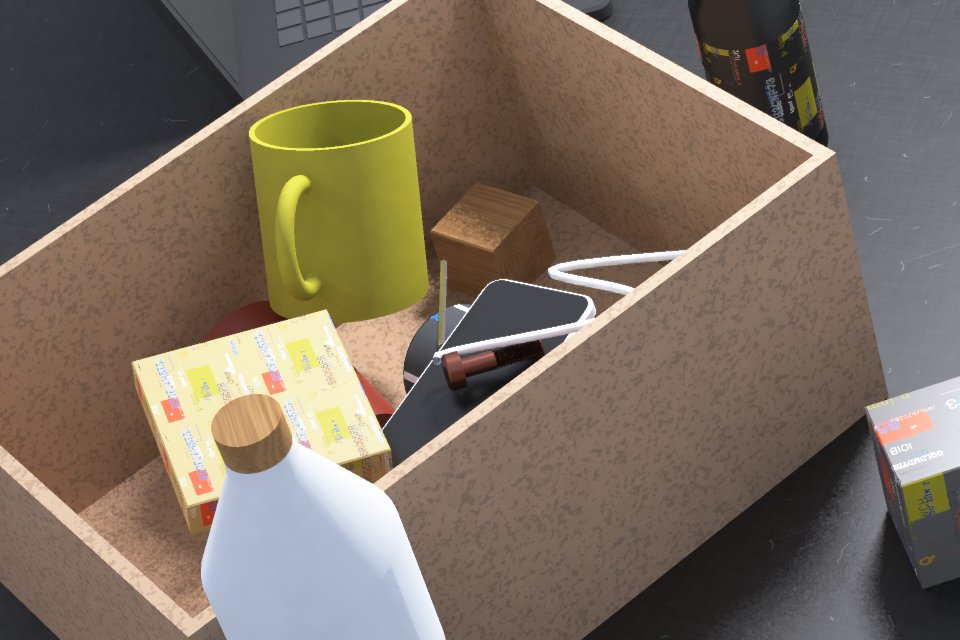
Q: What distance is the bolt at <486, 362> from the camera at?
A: 1.50 metres
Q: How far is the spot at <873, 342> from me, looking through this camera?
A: 1.55 metres
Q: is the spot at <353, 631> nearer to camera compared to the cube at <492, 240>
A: yes
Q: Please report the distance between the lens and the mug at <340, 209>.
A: 1.57 metres
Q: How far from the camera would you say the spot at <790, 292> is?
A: 1.49 metres
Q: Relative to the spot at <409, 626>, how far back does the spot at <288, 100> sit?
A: 0.36 metres
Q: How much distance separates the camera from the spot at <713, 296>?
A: 1.46 metres
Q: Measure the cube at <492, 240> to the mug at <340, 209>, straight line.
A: 0.13 metres
